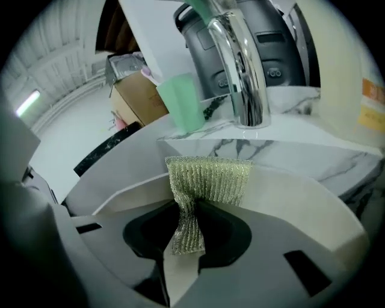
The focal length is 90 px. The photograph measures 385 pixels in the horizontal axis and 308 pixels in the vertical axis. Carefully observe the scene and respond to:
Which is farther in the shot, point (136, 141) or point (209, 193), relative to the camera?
point (136, 141)

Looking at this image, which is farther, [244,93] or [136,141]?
[136,141]

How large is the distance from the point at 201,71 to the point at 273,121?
530 mm

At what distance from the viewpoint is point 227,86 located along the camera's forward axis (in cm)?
36.7

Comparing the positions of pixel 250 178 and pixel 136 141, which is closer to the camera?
pixel 250 178

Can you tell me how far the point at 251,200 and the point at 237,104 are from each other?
0.409 feet

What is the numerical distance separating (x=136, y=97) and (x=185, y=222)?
67.0 centimetres

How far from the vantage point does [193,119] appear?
0.149 metres

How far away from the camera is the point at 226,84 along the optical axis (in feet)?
1.190

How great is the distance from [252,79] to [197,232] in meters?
0.190

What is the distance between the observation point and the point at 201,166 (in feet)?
0.360

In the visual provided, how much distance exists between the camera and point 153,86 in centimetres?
51.4

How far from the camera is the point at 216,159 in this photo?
111 mm

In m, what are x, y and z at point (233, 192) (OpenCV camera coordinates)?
(0.052, 0.047, 0.103)

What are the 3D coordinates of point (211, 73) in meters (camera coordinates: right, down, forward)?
(0.100, -0.417, 0.373)

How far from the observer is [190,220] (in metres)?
0.097

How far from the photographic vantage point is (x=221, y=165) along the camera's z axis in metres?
0.107
